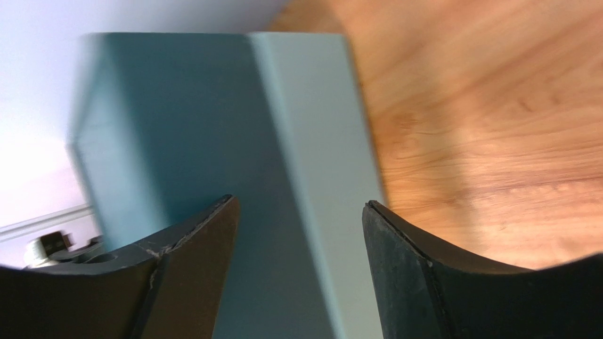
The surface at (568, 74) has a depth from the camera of 13.3 centimetres.
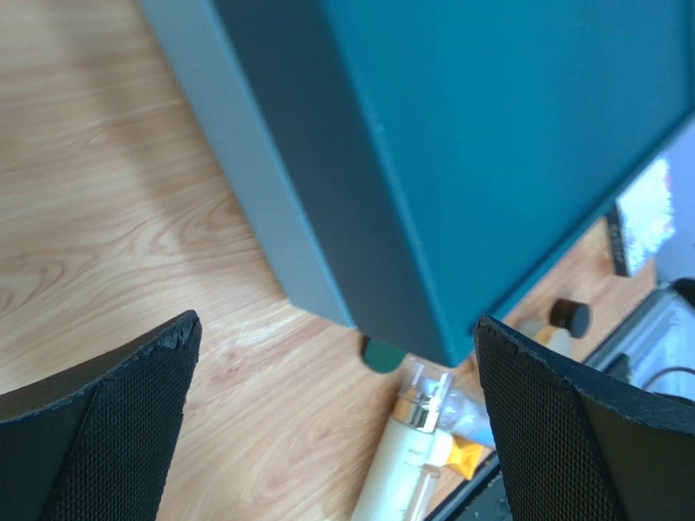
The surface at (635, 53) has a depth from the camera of 31.9 centimetres.
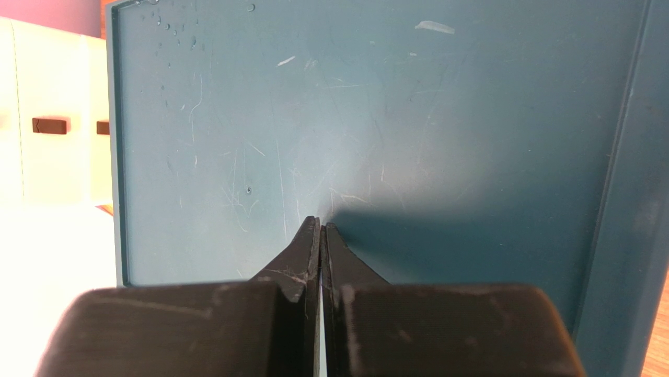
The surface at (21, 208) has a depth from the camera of 59.4 centimetres.
